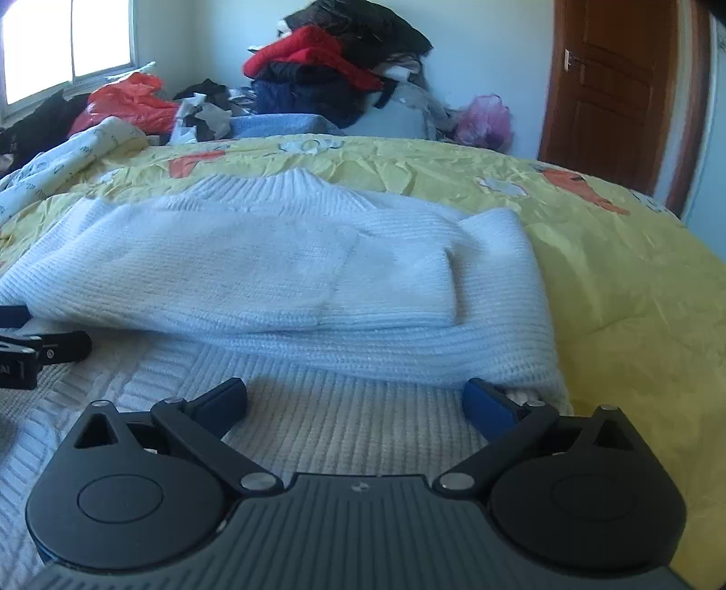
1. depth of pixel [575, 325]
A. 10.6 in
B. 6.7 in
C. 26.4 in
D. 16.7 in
B.
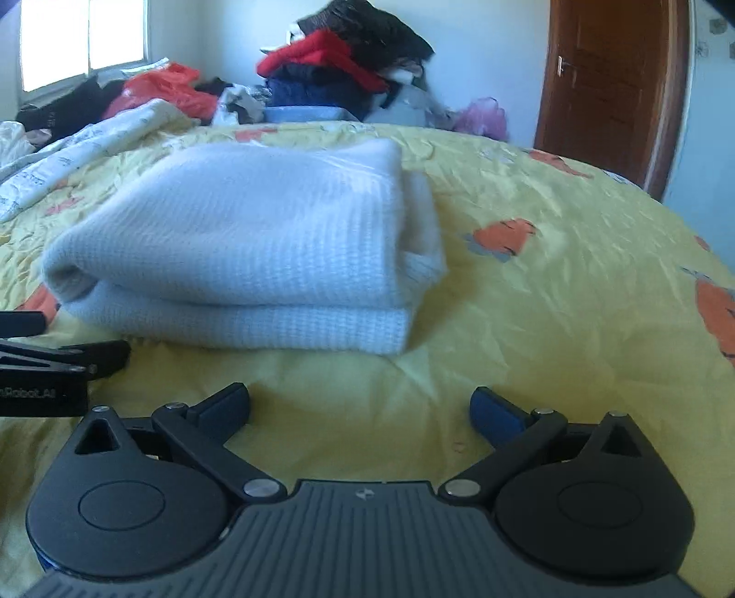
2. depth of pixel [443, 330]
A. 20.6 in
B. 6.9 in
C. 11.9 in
B.
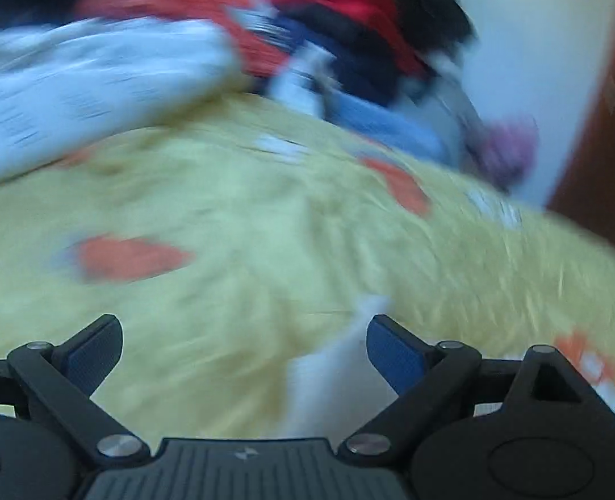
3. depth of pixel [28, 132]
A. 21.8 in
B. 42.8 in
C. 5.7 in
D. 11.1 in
D.
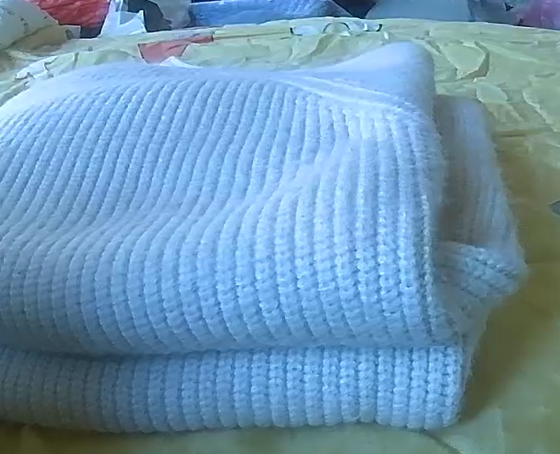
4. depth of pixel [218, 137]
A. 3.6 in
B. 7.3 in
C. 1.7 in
B.
